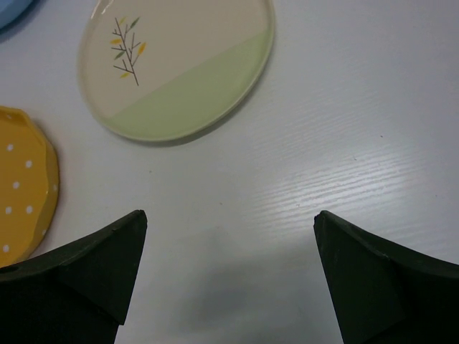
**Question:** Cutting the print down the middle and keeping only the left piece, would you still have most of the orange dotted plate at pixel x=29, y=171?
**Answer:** yes

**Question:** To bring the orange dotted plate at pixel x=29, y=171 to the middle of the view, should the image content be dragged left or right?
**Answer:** right

